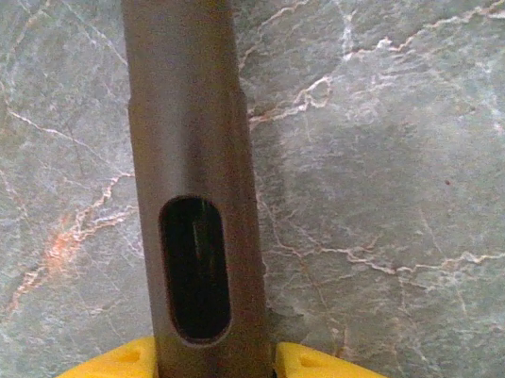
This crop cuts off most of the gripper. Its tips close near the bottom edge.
the brush at [192, 123] distance from fingertips: 6.0 cm
